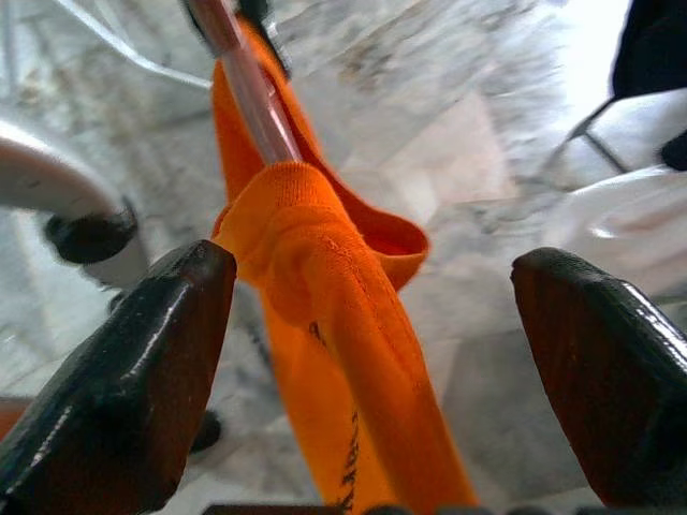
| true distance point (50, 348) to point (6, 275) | 17.9cm |
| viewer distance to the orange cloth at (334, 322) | 9.9cm |
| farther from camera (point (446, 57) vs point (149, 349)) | point (446, 57) |
